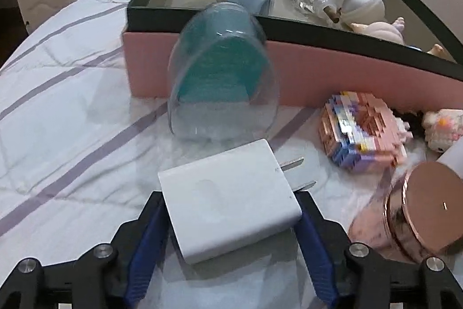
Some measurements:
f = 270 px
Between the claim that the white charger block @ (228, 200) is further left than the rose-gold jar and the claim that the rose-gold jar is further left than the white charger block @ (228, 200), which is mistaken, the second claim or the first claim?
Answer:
the second claim
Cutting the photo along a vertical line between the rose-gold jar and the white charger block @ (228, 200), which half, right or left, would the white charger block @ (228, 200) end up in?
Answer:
left
